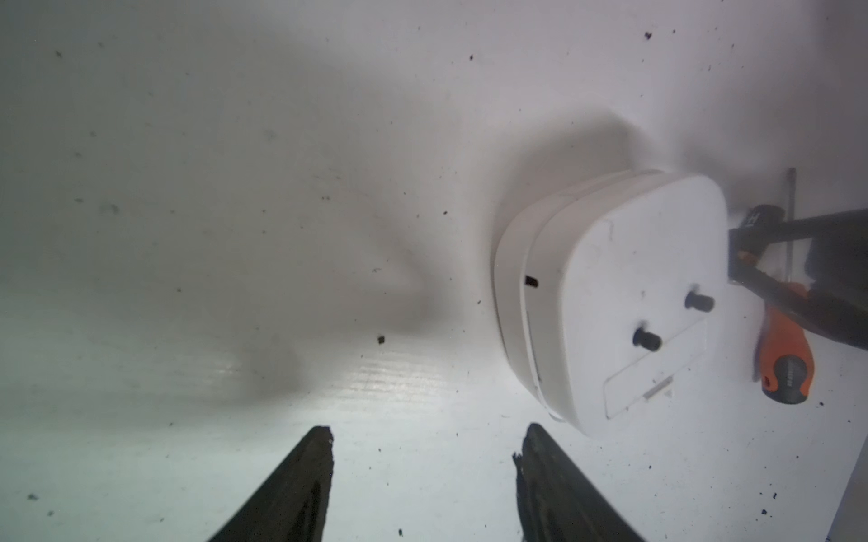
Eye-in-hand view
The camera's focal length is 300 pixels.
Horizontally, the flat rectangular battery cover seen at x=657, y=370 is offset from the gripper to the right.
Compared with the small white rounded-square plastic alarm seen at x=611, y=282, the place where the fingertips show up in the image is lower.
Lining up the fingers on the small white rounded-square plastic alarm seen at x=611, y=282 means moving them 6 centimeters right and 4 centimeters up.
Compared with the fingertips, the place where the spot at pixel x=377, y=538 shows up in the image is lower.
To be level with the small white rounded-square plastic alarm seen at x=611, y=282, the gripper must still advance 3 centimeters.
